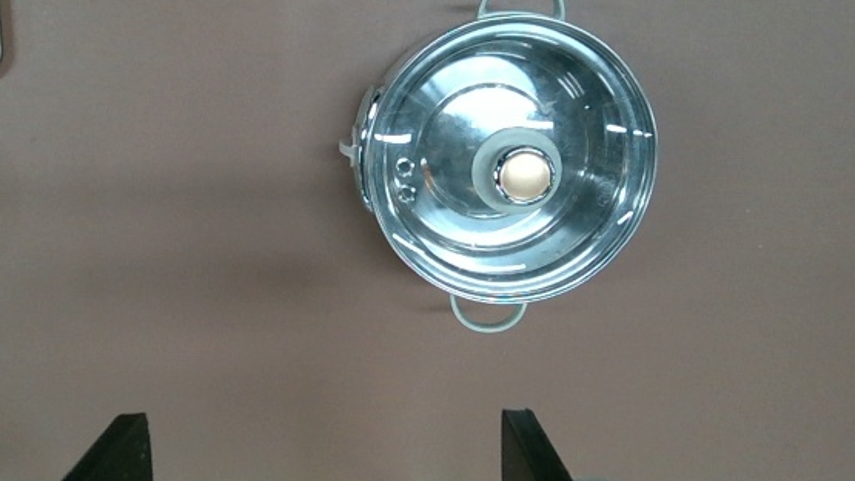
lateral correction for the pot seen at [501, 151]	right
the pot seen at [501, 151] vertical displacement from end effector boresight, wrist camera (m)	0.07 up
